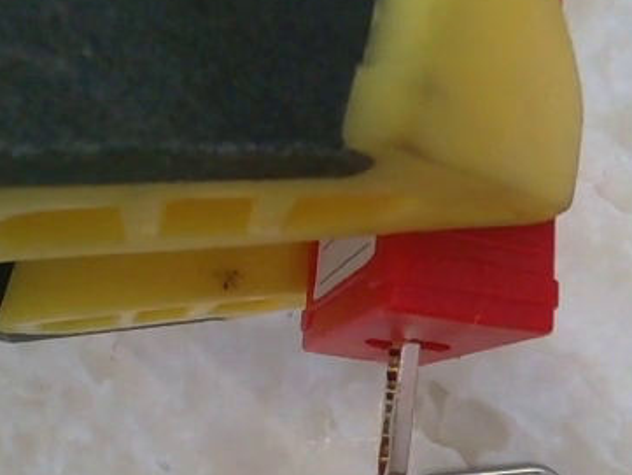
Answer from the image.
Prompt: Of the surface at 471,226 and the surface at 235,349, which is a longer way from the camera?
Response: My answer is the surface at 235,349.

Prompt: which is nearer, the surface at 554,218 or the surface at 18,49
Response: The surface at 18,49 is nearer.

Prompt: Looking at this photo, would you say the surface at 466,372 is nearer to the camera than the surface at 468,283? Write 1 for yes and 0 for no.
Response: 0

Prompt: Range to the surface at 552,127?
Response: About 6 cm from the camera.

